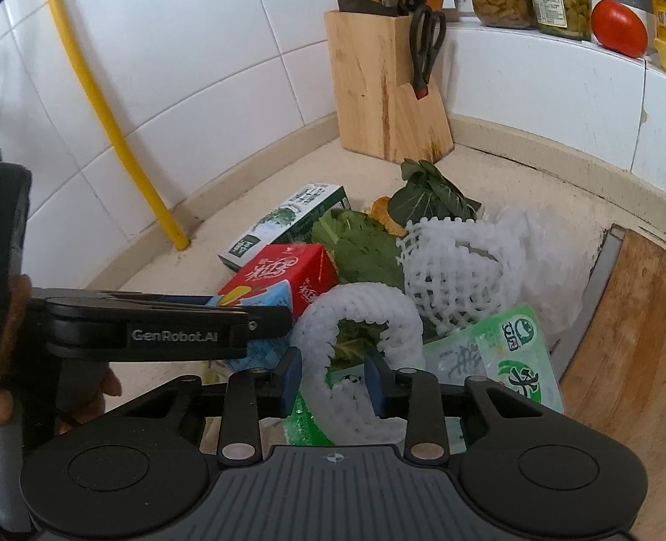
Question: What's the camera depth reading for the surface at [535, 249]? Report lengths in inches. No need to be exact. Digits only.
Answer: 7

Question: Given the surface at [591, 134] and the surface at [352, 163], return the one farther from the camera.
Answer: surface at [352, 163]

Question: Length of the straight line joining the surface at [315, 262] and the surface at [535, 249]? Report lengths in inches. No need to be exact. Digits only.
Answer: 6

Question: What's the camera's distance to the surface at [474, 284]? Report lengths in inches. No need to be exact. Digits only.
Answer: 7

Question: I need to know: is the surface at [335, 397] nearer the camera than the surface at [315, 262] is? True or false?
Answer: true

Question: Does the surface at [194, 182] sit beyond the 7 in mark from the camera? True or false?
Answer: true

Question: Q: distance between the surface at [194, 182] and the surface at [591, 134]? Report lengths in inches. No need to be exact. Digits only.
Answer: 20

